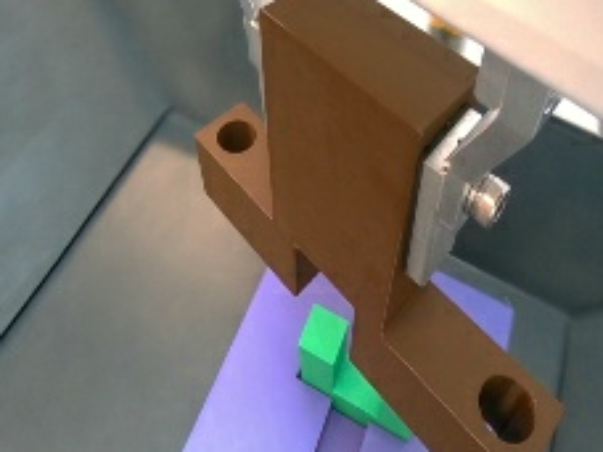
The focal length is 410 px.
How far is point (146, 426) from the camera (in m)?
0.393
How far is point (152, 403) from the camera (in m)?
0.402
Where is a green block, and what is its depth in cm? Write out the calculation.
Pixel: (323, 342)
Edge pixels: (308, 381), (337, 316)
Apparent span = √((337 − 308)² + (381 − 316)²) = 71 px
Physical span ≈ 5.5 cm
Distance from the camera = focal length × physical span ÷ apparent span = 410 × 5.5 ÷ 71 = 31.8 cm
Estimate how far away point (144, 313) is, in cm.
43.8
